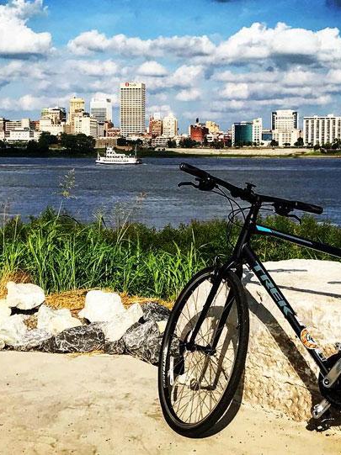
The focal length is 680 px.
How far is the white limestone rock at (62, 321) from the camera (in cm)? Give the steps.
Opposite edges: (36, 315), (82, 324)
Real span: about 40.6 cm
Apparent span = sqrt((82 - 36)^2 + (324 - 315)^2) = 47 px
Distance = focal length * real span / apparent span = 680 * 40.6 / 47 = 587.4 cm
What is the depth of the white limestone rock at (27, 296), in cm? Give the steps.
Opposite edges: (5, 296), (45, 296)
Real span: about 36.4 cm
Apparent span = 45 - 5 = 40 px
Distance = focal length * real span / apparent span = 680 * 36.4 / 40 = 618.8 cm
